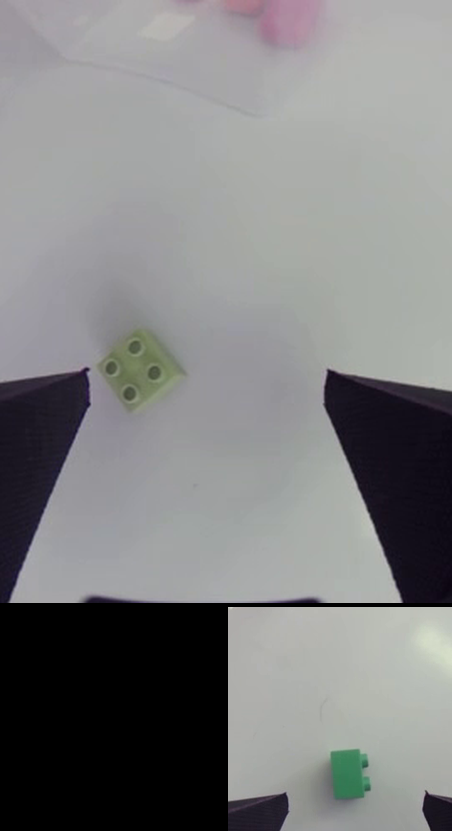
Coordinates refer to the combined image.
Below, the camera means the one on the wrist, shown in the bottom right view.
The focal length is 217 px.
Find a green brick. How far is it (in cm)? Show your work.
Position in the image: (350, 773)
Edges: (348, 750), (352, 799)
Size in the image = √((352 − 348)² + (799 − 750)²) = 49 px
True size ≈ 3.1 cm
Distance from the camera = focal length × true size ÷ size in the image = 217 × 3.1 ÷ 49 = 13.7 cm
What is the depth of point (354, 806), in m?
0.166
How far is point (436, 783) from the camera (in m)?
0.166
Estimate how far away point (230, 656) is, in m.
0.185
